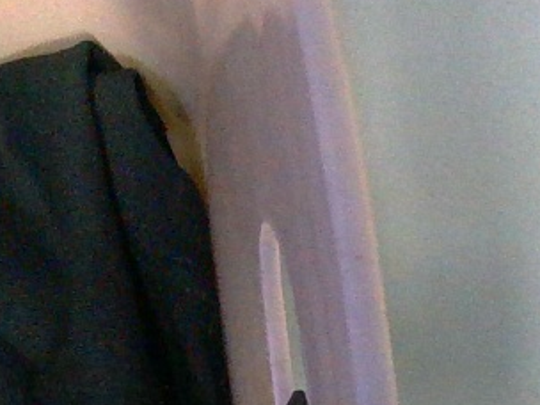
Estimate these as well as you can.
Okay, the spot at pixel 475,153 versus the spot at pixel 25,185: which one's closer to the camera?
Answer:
The spot at pixel 25,185.
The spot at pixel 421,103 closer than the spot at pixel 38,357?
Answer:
No.
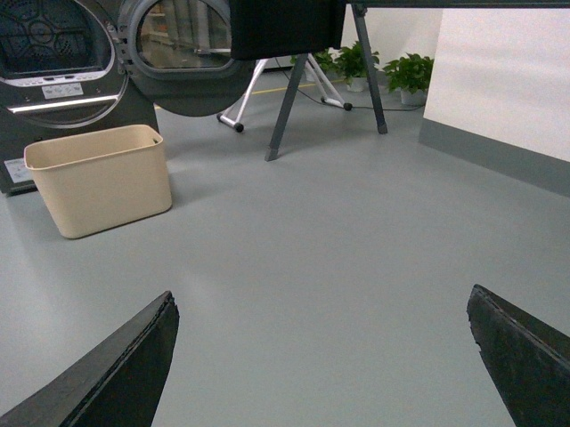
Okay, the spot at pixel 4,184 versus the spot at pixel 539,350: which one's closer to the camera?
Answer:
The spot at pixel 539,350.
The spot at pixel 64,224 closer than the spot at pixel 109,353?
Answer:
No.
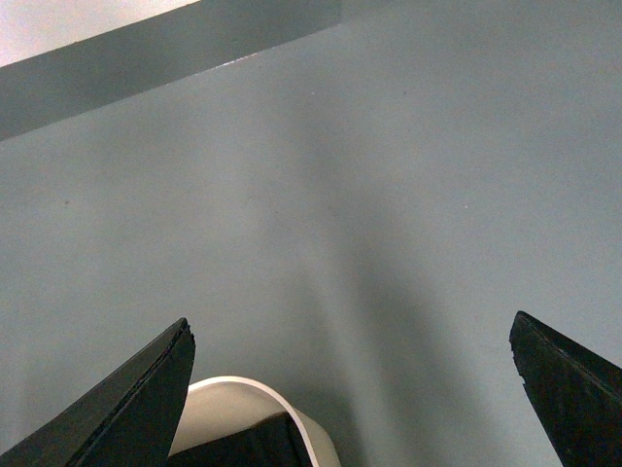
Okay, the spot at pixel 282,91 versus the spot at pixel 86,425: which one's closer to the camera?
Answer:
The spot at pixel 86,425.
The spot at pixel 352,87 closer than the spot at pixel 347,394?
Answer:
No.
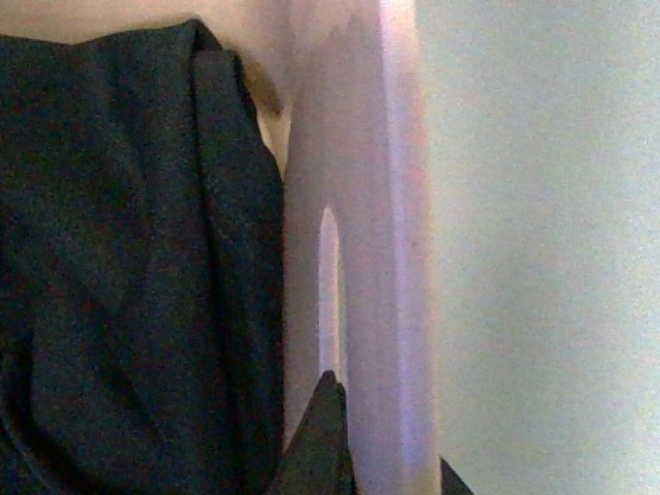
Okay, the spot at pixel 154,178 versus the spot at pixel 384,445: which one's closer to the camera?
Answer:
The spot at pixel 384,445.
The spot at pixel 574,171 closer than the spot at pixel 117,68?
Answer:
No.
